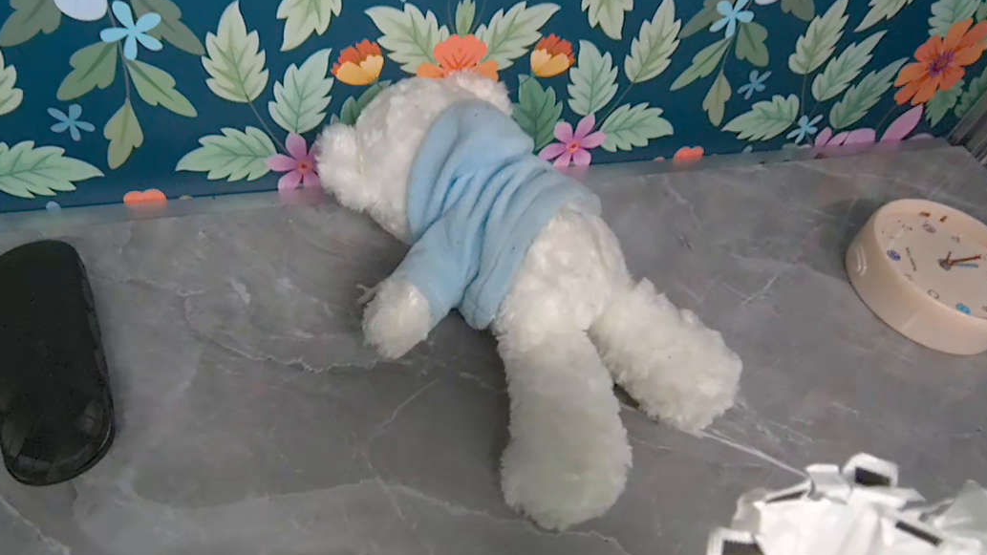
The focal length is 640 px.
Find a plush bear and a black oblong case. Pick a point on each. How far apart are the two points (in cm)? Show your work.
Plush bear: at (512, 246), depth: about 38.5 cm
Black oblong case: at (41, 330), depth: about 38.8 cm
Offset in the image plane: about 28.7 cm
Depth offset = 38.8 - 38.5 = 0.3 cm
Distance = sqrt(offset in the image plane^2 + depth offset^2) = sqrt(28.7^2 + 0.3^2) = 28.7 cm
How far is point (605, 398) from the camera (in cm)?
36.9
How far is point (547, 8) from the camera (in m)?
0.48
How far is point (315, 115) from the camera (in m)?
0.49
